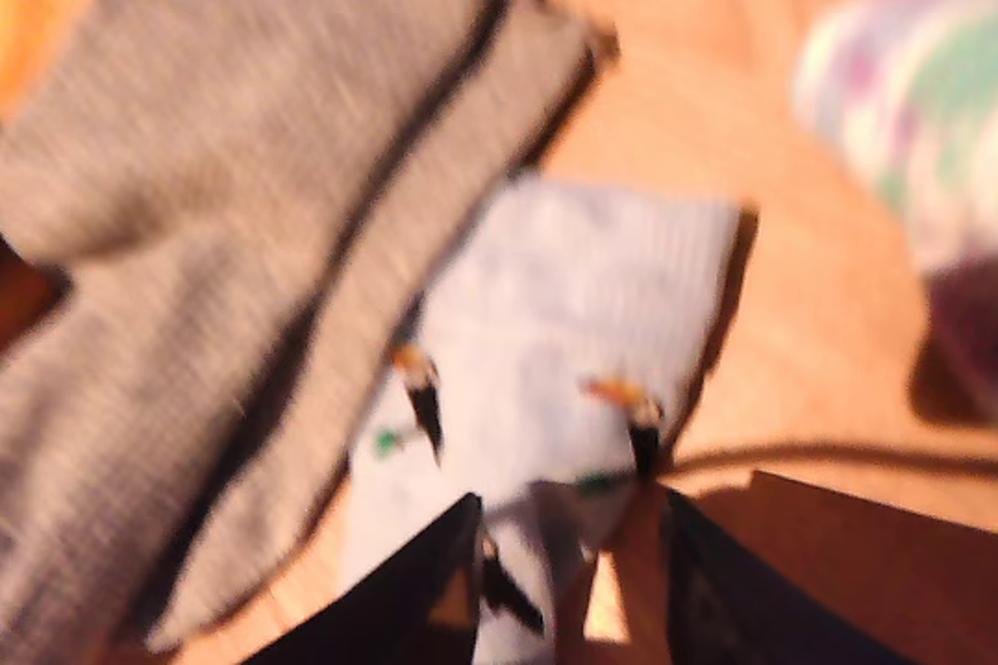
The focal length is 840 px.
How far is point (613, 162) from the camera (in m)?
0.173
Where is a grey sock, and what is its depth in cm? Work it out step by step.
Pixel: (230, 210)
Edge pixels: (8, 118), (386, 354)
Size in pixels = sqrt((386 - 8)^2 + (354 - 118)^2) = 446 px
Actual size: about 9.6 cm
Depth = focal length * actual size / size in pixels = 840 * 9.6 / 446 = 18.1 cm
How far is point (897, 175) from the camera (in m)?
0.121
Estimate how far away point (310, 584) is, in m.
0.181
